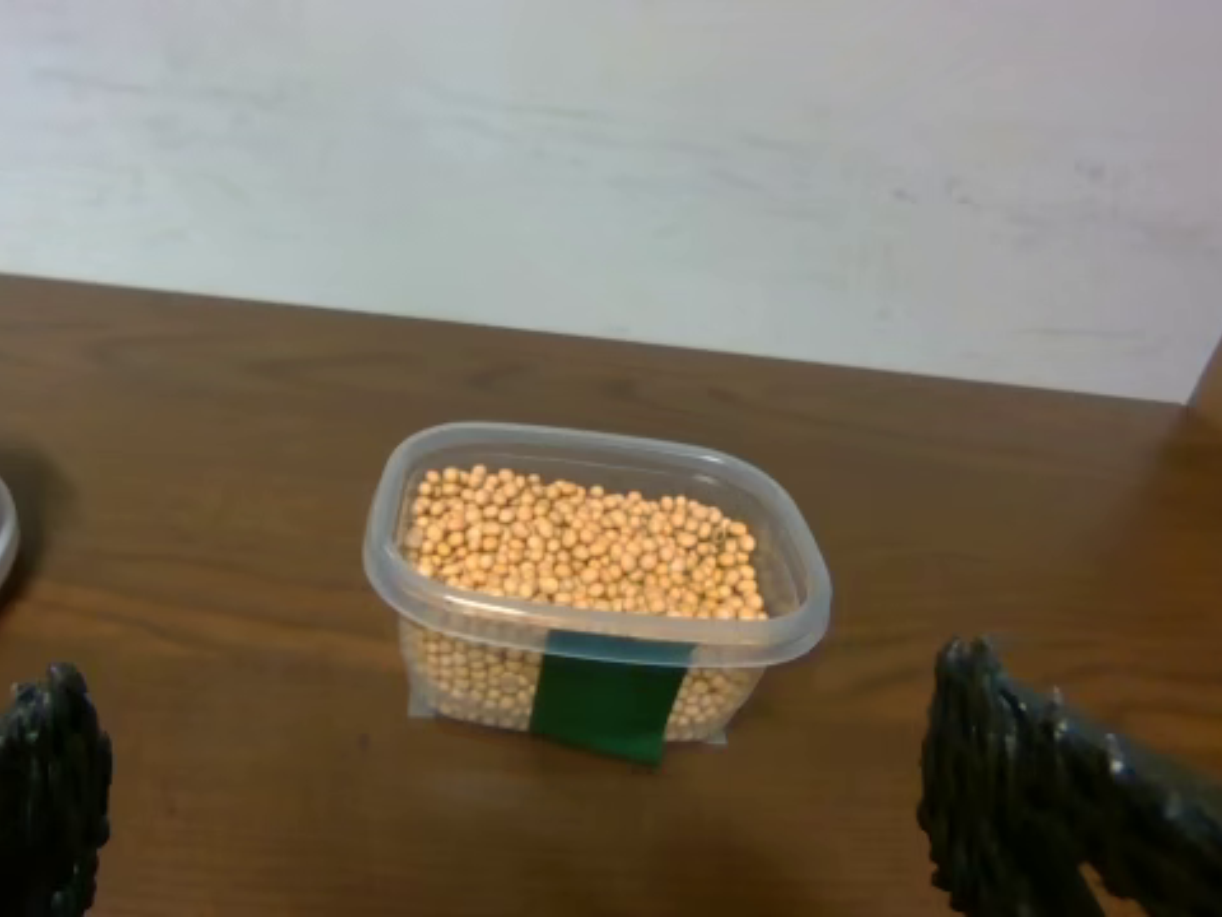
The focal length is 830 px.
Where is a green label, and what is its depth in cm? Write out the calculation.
Position in the image: (602, 704)
Edge pixels: (540, 672), (670, 705)
Apparent size = √((670 - 540)² + (705 - 672)²) = 134 px
Real size ≈ 4.6 cm
Distance = focal length × real size / apparent size = 830 × 4.6 / 134 = 28.5 cm
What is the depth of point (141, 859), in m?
0.246
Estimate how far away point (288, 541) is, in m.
0.379
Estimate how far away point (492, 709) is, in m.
0.289
